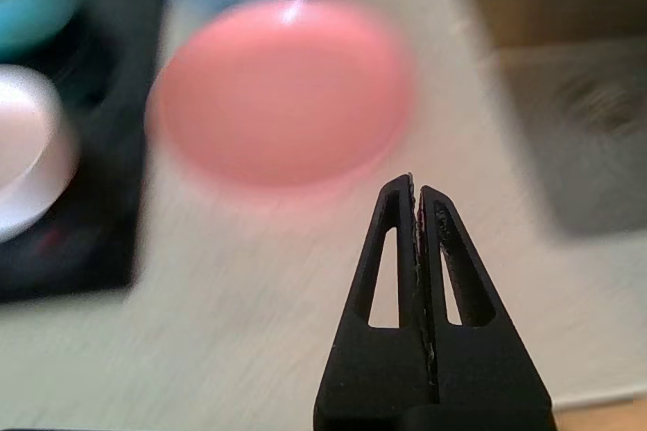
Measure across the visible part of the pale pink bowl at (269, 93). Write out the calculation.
Real span ≈ 20.7 cm
Edges: (150, 99), (413, 87)
Apparent span = √((413 − 150)² + (99 − 87)²) = 263 px
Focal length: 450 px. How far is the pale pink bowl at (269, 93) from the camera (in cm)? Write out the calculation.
Depth = focal length × real span ÷ apparent span = 450 × 20.7 ÷ 263 = 35.4 cm
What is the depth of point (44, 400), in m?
0.275
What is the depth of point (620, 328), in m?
0.288
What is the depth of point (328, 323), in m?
0.294
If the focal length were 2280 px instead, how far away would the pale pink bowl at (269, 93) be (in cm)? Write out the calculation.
Depth = focal length × real span ÷ apparent span = 2280 × 20.7 ÷ 263 = 179.5 cm
